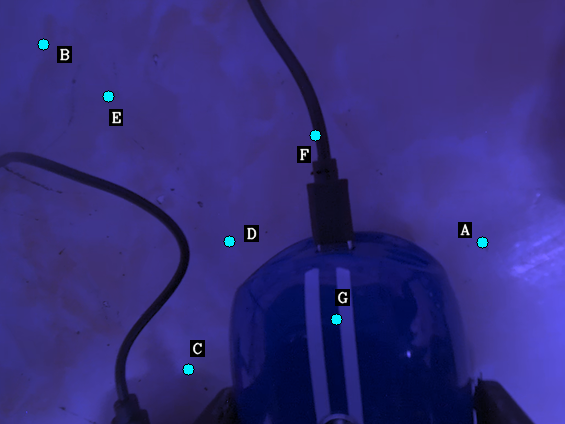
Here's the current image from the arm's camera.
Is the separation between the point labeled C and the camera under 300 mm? Yes
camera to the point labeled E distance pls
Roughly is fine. About 115 mm from the camera.
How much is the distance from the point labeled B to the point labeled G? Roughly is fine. approx 110 mm
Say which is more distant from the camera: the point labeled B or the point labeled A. The point labeled B is the farther one.
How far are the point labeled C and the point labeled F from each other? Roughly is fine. It's about 81 mm.
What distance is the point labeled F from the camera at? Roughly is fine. About 96 mm from the camera.
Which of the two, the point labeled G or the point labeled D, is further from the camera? I'd go with the point labeled D.
